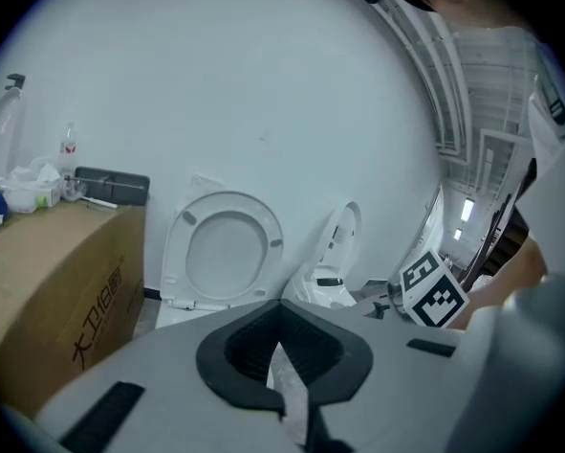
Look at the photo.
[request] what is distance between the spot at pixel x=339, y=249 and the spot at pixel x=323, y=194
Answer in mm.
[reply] 394 mm
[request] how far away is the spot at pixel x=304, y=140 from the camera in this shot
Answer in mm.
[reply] 666 mm
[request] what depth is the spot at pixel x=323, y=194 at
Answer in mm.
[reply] 841 mm
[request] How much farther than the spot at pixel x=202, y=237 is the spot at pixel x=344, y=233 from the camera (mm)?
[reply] 568 mm
